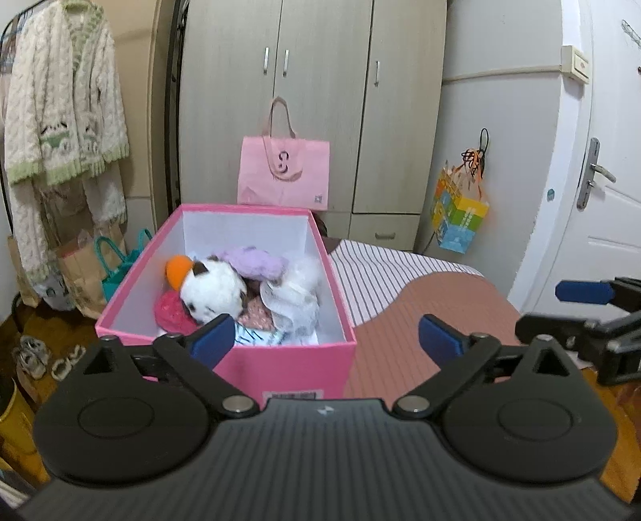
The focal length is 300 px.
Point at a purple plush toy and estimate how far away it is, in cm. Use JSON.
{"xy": [257, 265], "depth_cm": 32.5}
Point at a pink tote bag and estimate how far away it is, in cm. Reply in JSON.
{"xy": [281, 170], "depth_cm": 100.7}
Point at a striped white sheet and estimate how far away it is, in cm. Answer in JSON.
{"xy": [370, 273], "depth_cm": 52.4}
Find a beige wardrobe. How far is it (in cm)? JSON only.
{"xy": [357, 69], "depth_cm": 99.8}
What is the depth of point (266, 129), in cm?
103.2
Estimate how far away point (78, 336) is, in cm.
98.2
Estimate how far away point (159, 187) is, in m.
1.19
